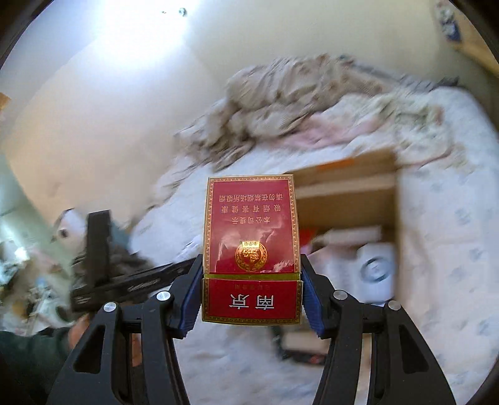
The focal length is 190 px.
The picture puts the red packet at pixel (252, 242) at a depth of 10 cm.
Side to side, the width of the red packet at pixel (252, 242) is about 5 cm.
